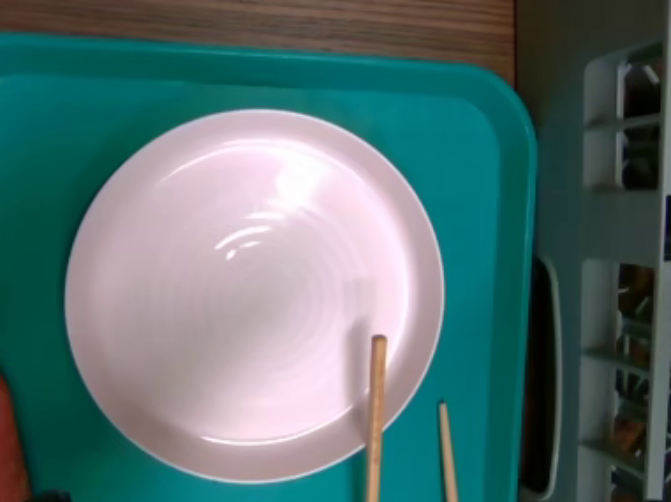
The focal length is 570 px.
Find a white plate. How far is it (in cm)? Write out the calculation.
Location: (256, 258)
Opposite edges: (66, 296), (442, 296)
Apparent size = 442 − 66 = 376 px
True size ≈ 18.7 cm
Depth = focal length × true size ÷ apparent size = 570 × 18.7 ÷ 376 = 28.3 cm
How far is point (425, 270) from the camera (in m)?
0.312
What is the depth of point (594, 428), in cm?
31.1
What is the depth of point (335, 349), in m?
0.317
